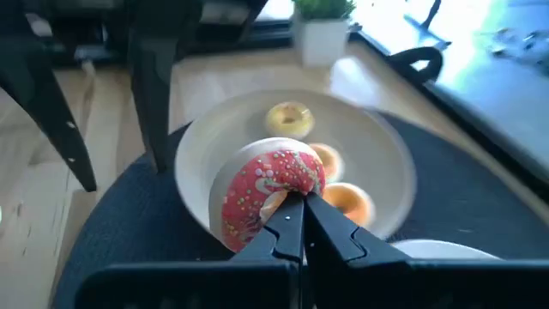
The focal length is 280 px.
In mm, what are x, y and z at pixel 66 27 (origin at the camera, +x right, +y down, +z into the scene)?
(-101, -60, 130)

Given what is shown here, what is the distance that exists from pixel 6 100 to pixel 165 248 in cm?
29.3

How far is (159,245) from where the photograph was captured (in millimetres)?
209

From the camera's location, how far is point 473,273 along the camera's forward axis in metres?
0.035

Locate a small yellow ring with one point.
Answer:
(288, 116)

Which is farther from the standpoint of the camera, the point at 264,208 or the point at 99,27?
the point at 99,27

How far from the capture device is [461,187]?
26.4cm

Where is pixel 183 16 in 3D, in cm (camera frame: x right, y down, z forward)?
(-4.4, -6.2, 12.4)

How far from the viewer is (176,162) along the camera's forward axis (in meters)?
0.227

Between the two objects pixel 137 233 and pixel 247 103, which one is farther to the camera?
pixel 247 103

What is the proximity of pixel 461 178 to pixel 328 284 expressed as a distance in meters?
0.263

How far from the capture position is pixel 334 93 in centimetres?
37.4

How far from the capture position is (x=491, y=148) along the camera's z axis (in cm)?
30.3

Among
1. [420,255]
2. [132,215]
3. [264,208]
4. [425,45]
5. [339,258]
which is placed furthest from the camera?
[425,45]

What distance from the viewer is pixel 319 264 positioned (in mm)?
77

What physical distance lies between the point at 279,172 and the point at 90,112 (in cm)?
31.1

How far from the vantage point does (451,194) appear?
0.846 feet

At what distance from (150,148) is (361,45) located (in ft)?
1.517
